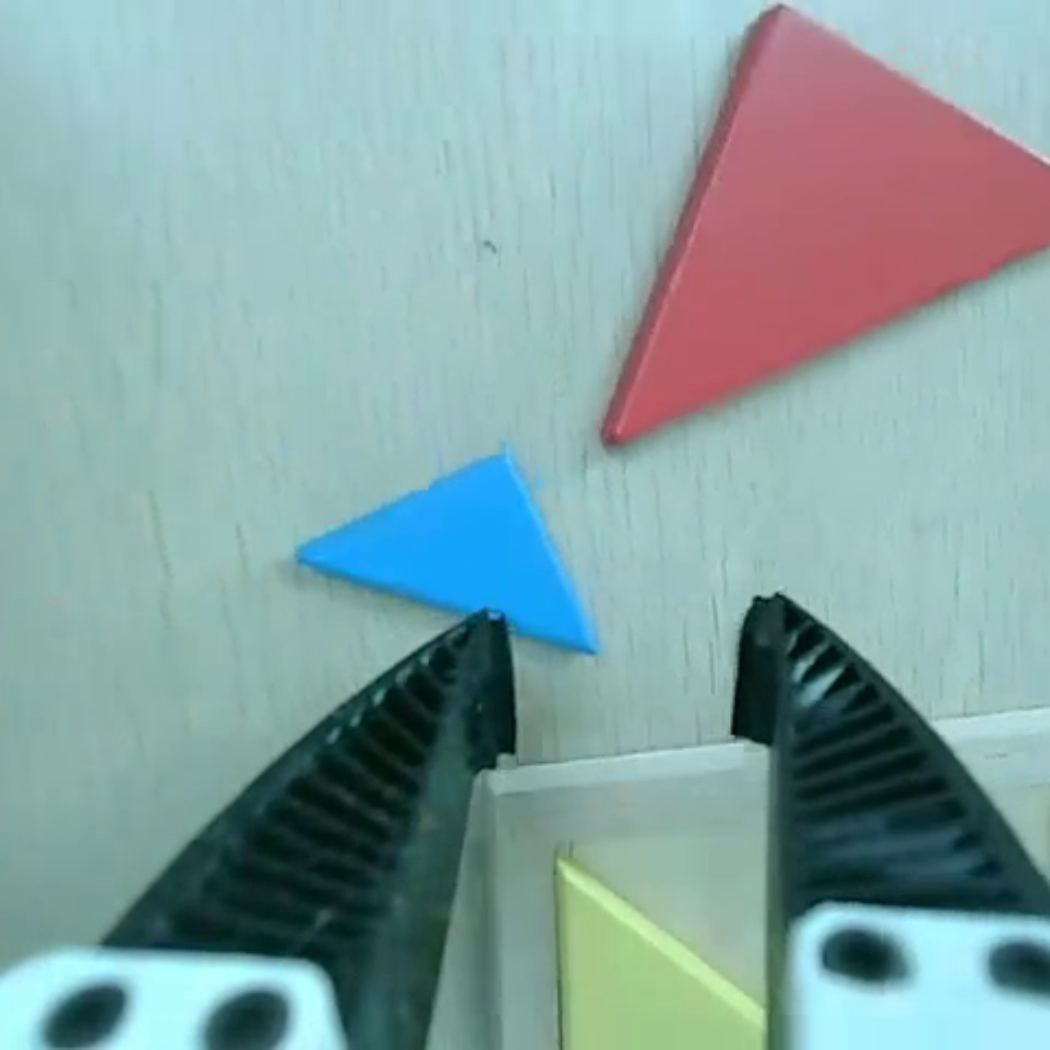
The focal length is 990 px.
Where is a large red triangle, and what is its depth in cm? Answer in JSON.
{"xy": [834, 230], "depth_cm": 15.9}
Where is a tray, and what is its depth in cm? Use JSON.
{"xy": [1027, 751], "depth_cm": 18.9}
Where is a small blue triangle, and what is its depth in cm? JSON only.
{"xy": [453, 550], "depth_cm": 14.8}
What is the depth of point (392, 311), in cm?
14.8
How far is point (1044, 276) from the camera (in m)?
0.177
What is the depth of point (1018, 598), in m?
0.186
